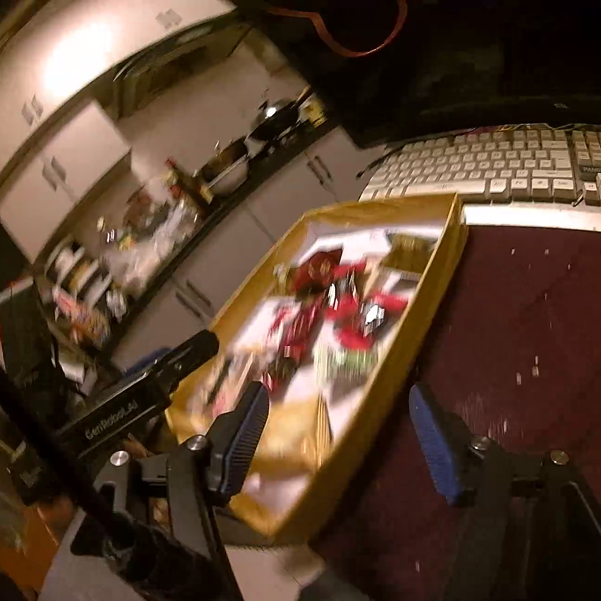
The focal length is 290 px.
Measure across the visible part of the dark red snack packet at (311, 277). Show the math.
True size ≈ 6.7 cm
Edge pixels: (295, 291), (342, 253)
Apparent size = √((342 − 295)² + (291 − 253)²) = 60 px
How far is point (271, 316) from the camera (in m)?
0.332
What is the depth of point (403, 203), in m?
0.289
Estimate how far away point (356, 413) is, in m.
0.149
